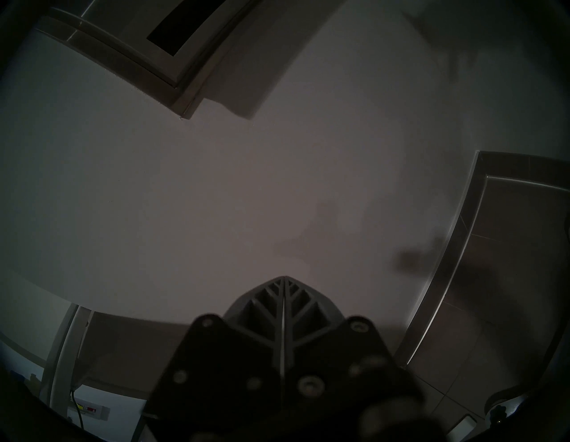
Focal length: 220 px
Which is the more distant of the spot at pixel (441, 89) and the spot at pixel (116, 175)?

The spot at pixel (441, 89).

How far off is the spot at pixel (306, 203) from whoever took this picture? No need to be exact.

About 38 cm.

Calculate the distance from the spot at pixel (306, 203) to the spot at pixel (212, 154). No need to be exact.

About 17 cm.

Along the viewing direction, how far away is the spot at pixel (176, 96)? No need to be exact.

About 24 cm.

